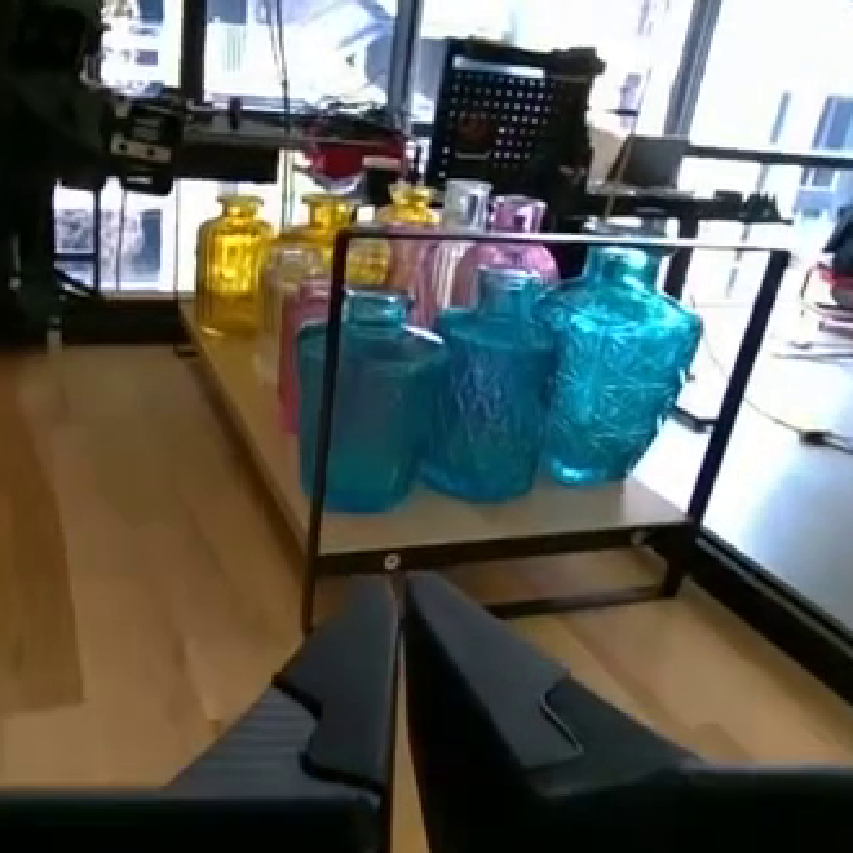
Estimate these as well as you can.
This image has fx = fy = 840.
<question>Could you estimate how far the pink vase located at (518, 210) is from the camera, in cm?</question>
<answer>48.0 cm.</answer>
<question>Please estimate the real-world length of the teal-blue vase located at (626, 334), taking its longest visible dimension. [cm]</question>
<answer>11.6 cm.</answer>
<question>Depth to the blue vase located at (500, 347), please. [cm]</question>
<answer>38.5 cm.</answer>
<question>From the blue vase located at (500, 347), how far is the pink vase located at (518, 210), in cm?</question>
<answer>13.5 cm.</answer>
